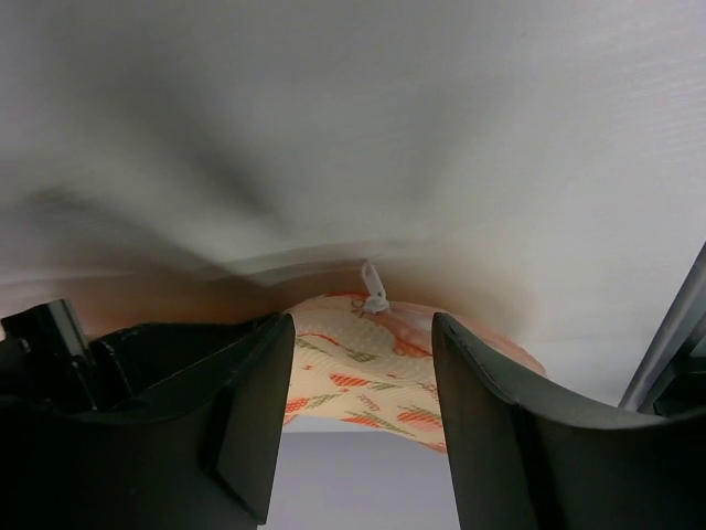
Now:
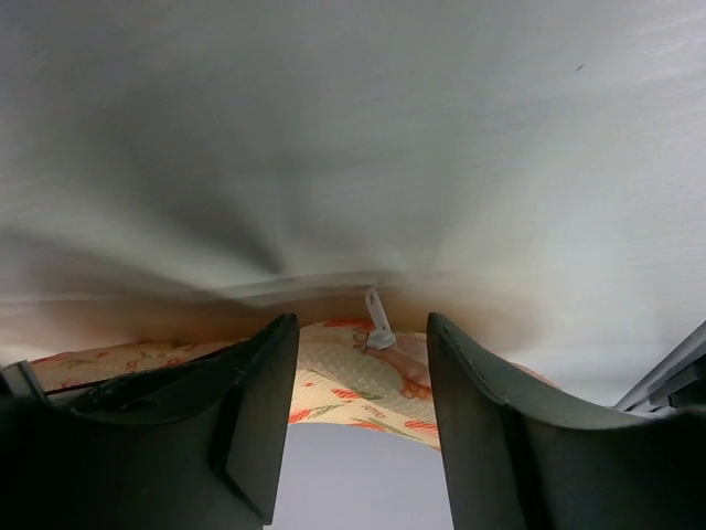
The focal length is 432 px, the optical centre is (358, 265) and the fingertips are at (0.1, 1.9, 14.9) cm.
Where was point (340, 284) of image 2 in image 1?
[338, 258]
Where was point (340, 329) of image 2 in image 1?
[339, 298]
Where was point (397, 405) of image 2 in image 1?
[389, 365]
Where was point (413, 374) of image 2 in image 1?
[404, 334]
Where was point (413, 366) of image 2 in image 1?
[404, 327]
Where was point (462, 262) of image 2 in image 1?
[449, 234]
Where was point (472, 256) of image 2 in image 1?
[458, 226]
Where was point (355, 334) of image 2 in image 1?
[353, 301]
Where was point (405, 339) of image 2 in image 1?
[398, 307]
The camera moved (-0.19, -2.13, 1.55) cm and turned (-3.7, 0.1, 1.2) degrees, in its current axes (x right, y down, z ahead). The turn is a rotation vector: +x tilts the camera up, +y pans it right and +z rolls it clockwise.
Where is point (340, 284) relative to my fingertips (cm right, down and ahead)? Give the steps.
In image 1: (338, 258)
Lens distortion: small
With the camera's turn undone = (338, 258) rotated by (3.7, -0.1, -1.2) degrees = (337, 230)
Parallax in y = 230 - 284 = -54 px
Pixels from centre = 230 - 265 = -35 px
Depth = (focal length * move down - pixels from centre * move ahead) / parallax = (432 * (-2.13) - (-35) * 1.55) / (-54) = (-920.16 - (-54.25)) / (-54) = -865.91 / (-54) = 16.0 cm
Right of the camera = (x - centre x) * depth / focal length = (340 - 358) * 16.0 / 432 = -0.7 cm
Down from the camera = (y - centre y) * depth / focal length = (284 - 265) * 16.0 / 432 = 0.7 cm
Offset = (right, down, depth) - fingertips = (-0.7, 0.7, 16.0) - (0.1, 1.9, 14.9) = (-0.8, -1.2, 1.1) cm
Would the fingertips close on that exact spot? no
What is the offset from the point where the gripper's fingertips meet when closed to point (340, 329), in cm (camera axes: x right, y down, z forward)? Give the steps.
In image 1: (339, 298)
Lens distortion: small
With the camera's turn undone = (339, 298) rotated by (3.7, -0.1, -1.2) degrees = (339, 270)
Parallax in y = 270 - 329 = -59 px
Pixels from centre = 270 - 265 = 5 px
Depth = (focal length * move down - pixels from centre * move ahead) / parallax = (432 * (-2.13) - 5 * 1.55) / (-59) = (-920.16 - 7.75) / (-59) = -927.91 / (-59) = 15.7 cm
Right of the camera = (x - centre x) * depth / focal length = (340 - 358) * 15.7 / 432 = -0.7 cm
Down from the camera = (y - centre y) * depth / focal length = (329 - 265) * 15.7 / 432 = 2.3 cm
Offset = (right, down, depth) - fingertips = (-0.7, 2.3, 15.7) - (0.1, 1.9, 14.9) = (-0.8, 0.4, 0.8) cm
Would the fingertips close on that exact spot? yes
